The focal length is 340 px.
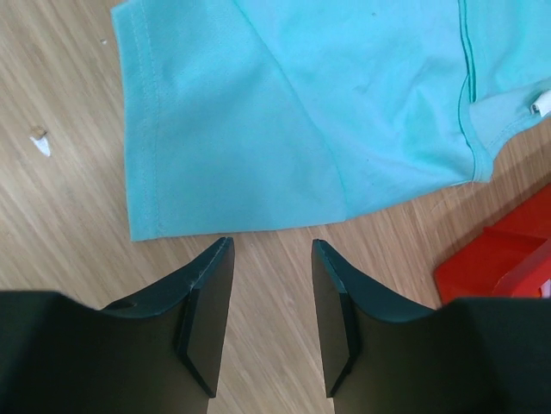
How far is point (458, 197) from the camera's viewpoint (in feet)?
0.93

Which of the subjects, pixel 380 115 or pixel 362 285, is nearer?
pixel 362 285

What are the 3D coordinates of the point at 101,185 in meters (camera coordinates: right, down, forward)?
(-0.098, -0.012, 0.187)

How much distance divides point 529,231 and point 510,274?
0.07m

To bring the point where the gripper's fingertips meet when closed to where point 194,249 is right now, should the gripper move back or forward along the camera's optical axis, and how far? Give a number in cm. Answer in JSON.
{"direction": "forward", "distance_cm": 6.0}

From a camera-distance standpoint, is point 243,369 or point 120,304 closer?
point 120,304

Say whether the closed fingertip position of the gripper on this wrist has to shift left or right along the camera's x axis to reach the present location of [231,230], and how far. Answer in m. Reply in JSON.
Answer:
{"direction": "left", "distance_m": 0.026}

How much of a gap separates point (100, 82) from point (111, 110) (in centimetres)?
1.5

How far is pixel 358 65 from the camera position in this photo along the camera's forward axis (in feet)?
0.76

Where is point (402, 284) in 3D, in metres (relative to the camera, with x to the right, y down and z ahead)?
(0.102, 0.063, 0.272)

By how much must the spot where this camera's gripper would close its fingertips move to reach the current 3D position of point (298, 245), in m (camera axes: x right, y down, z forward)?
(0.018, 0.009, 0.085)

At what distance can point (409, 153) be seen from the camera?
25.1 cm

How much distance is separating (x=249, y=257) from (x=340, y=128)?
4.19 inches

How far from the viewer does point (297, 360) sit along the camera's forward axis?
0.25 metres

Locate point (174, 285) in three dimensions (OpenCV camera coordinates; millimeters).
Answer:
(-28, 21, 91)

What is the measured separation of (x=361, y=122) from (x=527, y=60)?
0.18 meters

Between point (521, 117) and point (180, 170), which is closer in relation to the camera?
point (180, 170)

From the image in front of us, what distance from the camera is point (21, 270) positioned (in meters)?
0.18

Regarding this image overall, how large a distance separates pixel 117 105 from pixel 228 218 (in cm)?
9.0

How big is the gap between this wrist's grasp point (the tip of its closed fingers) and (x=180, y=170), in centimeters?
8.3

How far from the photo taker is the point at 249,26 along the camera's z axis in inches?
7.76

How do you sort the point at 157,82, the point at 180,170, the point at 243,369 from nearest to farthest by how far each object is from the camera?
the point at 157,82 < the point at 180,170 < the point at 243,369

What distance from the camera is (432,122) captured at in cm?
25.6

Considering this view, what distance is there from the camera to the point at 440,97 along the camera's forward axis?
0.26 meters

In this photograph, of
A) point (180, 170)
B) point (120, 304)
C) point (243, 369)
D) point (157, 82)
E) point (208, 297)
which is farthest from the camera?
point (243, 369)

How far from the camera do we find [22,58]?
0.17m

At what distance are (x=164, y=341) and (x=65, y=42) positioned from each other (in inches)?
7.07
